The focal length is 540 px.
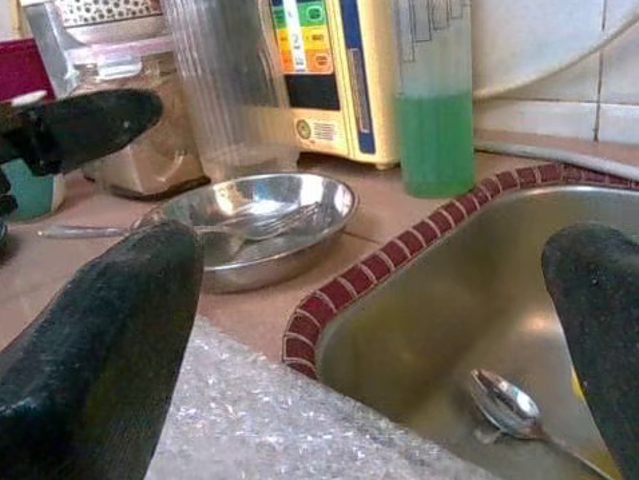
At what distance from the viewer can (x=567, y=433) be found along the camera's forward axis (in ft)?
1.265

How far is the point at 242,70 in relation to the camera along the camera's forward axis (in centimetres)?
46.8

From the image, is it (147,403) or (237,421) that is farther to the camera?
(237,421)

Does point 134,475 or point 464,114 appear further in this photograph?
point 464,114

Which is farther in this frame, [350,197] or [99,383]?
[350,197]

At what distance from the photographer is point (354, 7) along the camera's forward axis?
40.9 centimetres

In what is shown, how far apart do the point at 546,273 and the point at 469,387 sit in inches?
13.69

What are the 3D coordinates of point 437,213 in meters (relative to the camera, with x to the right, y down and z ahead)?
(0.091, -0.021, 0.408)

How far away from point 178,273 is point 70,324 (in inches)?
0.95

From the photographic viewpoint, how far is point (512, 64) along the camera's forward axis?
20.52 inches

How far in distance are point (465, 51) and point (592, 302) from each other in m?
0.344

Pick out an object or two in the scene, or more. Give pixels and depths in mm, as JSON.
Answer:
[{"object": "spoon", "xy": [511, 409], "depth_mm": 404}]

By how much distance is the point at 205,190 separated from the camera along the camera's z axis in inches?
17.19

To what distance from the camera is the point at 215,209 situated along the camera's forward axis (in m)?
0.433

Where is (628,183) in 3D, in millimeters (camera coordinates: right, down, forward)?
(248, -45, 416)

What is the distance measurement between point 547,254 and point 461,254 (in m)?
0.324

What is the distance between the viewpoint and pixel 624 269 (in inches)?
3.03

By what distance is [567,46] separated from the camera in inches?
18.92
